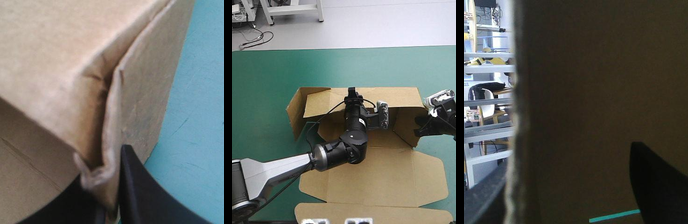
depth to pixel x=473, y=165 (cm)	252.2
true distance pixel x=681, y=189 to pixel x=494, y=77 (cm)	574.4
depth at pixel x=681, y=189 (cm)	7.6
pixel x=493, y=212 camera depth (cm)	7.2
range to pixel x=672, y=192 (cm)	7.4
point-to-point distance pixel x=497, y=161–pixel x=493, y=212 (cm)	338.6
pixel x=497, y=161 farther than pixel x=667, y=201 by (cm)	314.8
